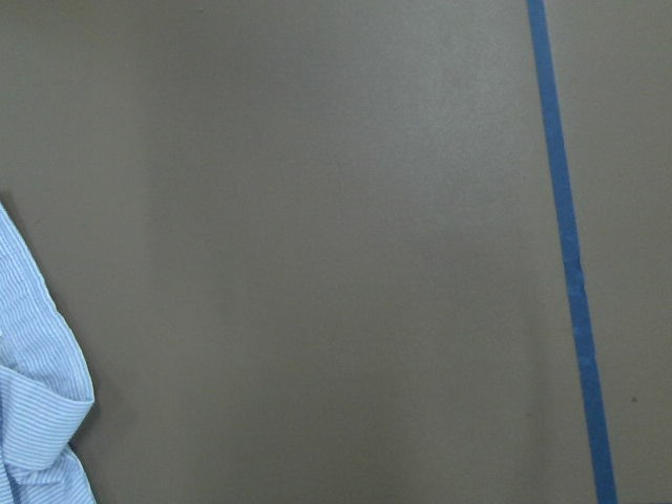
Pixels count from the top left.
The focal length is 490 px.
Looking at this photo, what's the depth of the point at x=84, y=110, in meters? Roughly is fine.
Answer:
0.32
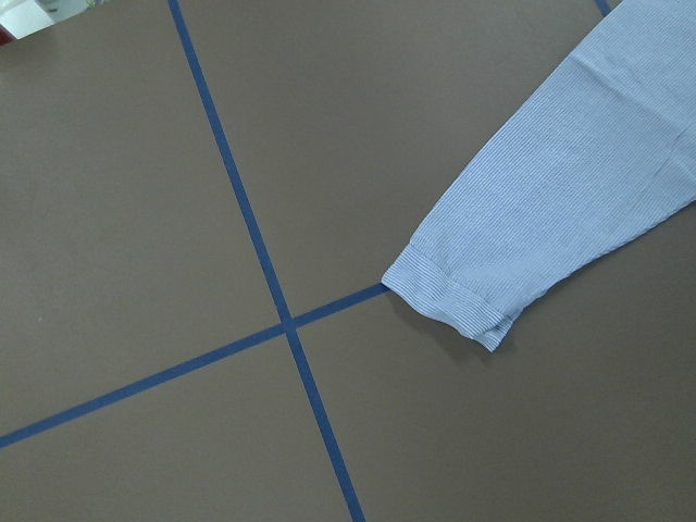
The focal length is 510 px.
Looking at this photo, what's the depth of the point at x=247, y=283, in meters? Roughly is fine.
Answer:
0.47
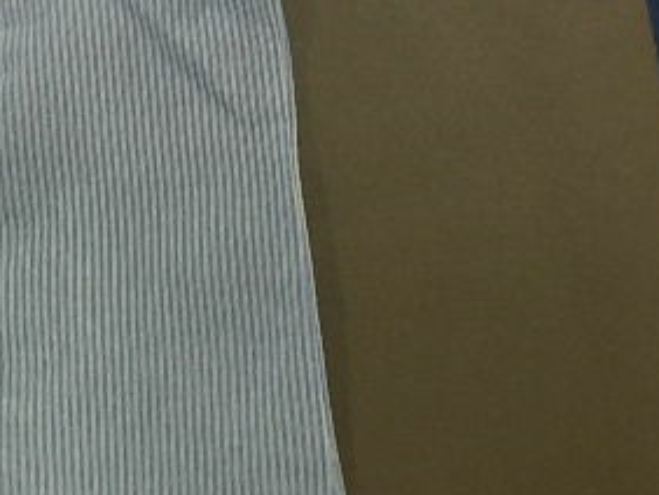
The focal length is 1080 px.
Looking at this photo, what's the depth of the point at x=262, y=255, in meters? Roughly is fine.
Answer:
0.31
